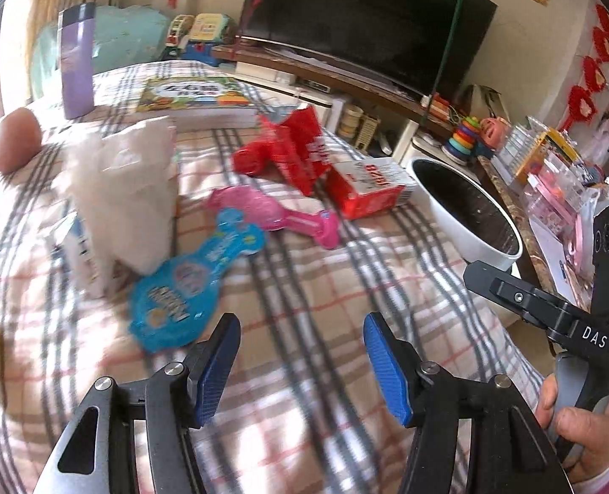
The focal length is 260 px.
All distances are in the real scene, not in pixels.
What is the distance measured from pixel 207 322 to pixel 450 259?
0.225 metres

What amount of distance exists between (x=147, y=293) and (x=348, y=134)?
1265mm

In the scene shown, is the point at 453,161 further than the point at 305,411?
Yes

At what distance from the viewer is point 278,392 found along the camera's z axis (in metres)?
0.128

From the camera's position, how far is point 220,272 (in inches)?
6.11

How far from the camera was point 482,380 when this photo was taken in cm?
16.0

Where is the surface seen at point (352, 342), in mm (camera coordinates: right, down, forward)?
(31, 62, 161)

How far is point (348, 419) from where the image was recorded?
0.126 metres

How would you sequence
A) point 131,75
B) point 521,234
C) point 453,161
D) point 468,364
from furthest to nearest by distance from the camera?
point 453,161
point 521,234
point 131,75
point 468,364

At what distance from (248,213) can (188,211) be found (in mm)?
51

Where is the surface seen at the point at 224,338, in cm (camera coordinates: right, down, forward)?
(-3.1, 3.5, 9.4)

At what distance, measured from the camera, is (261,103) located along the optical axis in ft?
1.256

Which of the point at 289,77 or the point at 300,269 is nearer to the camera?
the point at 300,269

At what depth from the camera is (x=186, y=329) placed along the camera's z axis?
0.128 m

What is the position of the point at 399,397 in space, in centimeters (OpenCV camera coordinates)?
(2.9, 4.6, 6.6)

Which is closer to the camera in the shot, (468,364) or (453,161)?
(468,364)

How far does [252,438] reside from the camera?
0.107m

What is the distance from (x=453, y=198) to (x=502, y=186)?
0.455 m

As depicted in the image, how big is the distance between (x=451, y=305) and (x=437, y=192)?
0.856ft

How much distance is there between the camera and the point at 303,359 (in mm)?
145

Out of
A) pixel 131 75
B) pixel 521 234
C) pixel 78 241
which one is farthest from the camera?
pixel 521 234

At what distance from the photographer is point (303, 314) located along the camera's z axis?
0.542 feet

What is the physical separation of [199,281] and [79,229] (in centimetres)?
8.5
